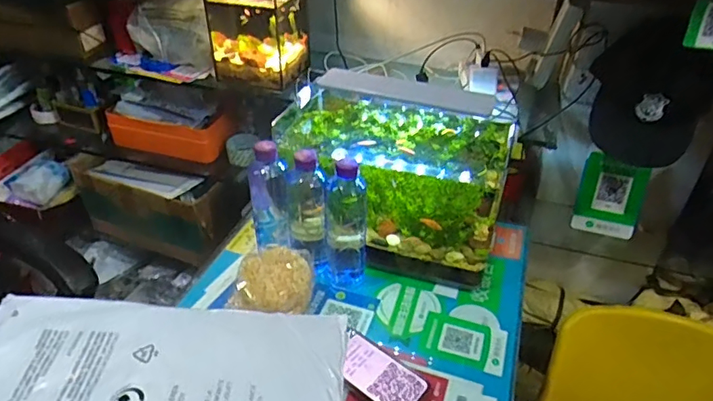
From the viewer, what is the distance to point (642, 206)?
1.036m

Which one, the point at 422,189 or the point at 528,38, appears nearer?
the point at 422,189

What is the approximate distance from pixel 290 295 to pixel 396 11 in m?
0.703

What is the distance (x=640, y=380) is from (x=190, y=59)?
3.652 feet

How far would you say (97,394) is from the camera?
1.410ft

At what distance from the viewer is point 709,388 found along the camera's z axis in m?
0.896

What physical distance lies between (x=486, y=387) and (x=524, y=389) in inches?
27.62

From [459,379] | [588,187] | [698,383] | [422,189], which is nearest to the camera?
[459,379]

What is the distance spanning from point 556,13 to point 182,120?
914 millimetres

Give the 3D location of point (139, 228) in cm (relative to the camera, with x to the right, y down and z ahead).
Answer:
(-61.6, 8.0, 146.5)

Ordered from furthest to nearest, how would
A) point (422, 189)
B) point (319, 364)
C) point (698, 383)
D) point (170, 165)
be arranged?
point (170, 165) > point (698, 383) > point (422, 189) > point (319, 364)

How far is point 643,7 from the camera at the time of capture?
0.798 meters

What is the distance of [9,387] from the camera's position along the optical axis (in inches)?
17.13

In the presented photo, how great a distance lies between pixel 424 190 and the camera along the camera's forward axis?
0.773 m

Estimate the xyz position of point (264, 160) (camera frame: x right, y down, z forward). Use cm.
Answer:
(-13.6, -6.0, 76.7)

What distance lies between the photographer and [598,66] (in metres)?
0.924

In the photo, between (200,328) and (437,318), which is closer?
(200,328)

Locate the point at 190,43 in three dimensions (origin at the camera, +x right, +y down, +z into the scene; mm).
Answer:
(-354, -334, 1100)

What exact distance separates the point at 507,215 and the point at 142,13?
90.1cm

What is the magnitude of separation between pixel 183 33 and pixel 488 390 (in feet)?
3.026

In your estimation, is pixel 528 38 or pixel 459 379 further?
pixel 528 38

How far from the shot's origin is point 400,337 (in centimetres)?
76.4

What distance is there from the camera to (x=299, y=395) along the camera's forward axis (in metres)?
0.449
